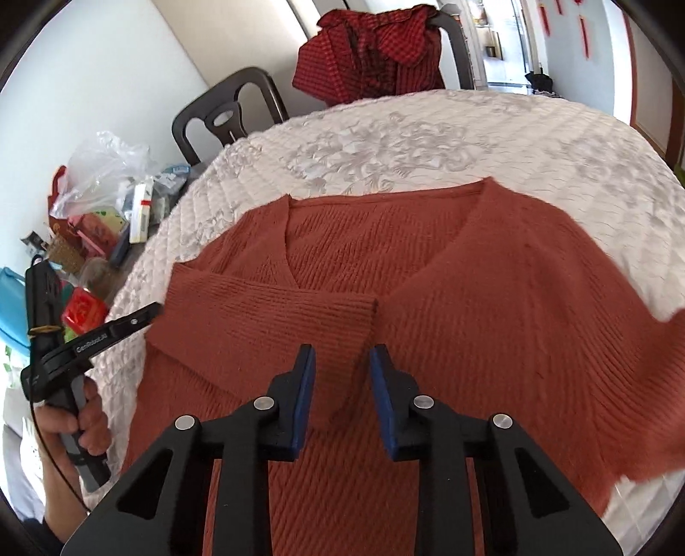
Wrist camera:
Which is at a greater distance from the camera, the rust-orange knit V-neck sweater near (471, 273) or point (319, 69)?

Point (319, 69).

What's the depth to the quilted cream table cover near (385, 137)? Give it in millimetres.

273 mm.

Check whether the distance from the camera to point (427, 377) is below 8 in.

Yes.

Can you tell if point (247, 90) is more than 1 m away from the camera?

No.

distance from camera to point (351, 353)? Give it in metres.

0.132 m.

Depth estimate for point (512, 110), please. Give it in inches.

9.0 in.

